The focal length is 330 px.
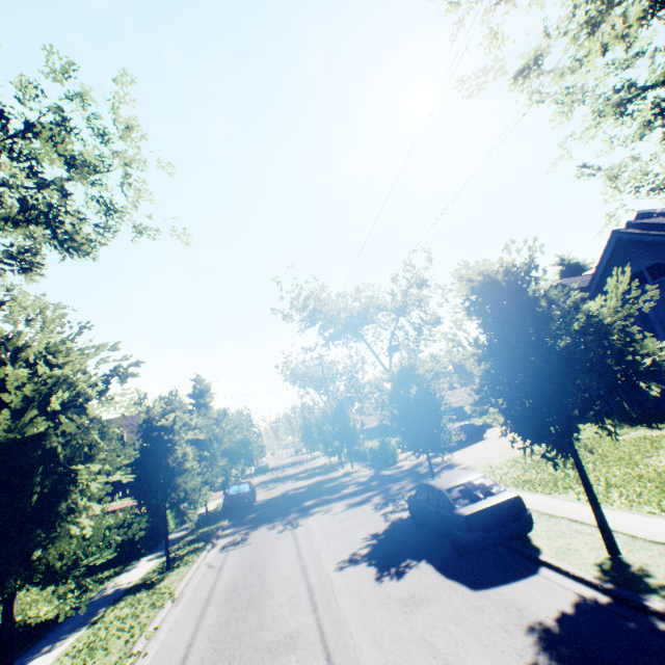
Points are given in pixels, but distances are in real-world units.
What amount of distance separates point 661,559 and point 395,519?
8162 mm

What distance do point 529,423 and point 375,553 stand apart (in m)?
5.95

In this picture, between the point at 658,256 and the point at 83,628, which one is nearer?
the point at 83,628

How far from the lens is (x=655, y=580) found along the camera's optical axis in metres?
5.68

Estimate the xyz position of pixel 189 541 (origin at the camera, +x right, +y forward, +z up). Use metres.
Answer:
(-6.94, 16.16, -10.17)

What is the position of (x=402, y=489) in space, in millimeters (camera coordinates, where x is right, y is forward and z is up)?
(3688, 17484, -8278)

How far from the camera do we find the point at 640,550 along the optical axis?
670 centimetres

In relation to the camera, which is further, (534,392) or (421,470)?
(421,470)

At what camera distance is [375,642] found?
5844mm

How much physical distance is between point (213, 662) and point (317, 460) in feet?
156

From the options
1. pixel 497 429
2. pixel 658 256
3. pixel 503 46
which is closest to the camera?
pixel 503 46

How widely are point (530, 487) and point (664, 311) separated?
1344 cm

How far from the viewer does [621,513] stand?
8586mm

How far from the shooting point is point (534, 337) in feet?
24.7

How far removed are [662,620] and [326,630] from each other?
5.49m

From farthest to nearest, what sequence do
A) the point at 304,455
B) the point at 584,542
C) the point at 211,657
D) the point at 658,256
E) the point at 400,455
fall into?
the point at 304,455
the point at 400,455
the point at 658,256
the point at 584,542
the point at 211,657

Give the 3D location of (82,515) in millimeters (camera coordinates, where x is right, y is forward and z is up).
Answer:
(-3963, 5273, -2909)

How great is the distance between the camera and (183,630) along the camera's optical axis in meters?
7.86

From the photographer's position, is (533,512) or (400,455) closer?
(533,512)

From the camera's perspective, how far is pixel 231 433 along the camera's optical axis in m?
26.2

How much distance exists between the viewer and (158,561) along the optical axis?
13.9 meters

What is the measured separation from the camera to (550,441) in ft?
23.7

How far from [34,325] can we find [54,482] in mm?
3190
